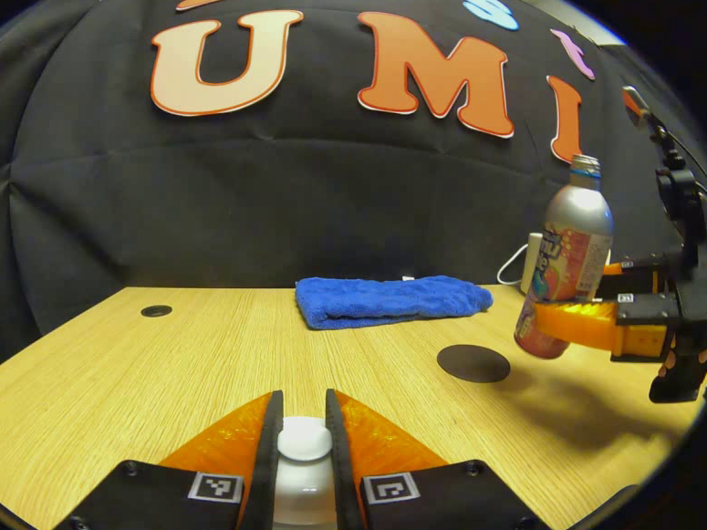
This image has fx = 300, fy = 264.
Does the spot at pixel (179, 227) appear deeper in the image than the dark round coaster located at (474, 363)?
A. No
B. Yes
B. Yes
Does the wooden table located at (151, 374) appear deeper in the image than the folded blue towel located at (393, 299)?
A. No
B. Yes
A. No
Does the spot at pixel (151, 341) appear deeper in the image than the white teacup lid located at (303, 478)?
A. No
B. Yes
B. Yes
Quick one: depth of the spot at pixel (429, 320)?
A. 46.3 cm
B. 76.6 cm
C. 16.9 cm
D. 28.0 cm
A. 46.3 cm
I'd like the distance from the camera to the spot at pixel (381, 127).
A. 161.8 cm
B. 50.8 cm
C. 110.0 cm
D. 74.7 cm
B. 50.8 cm
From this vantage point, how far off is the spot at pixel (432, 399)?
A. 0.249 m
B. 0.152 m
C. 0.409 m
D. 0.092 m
A. 0.249 m
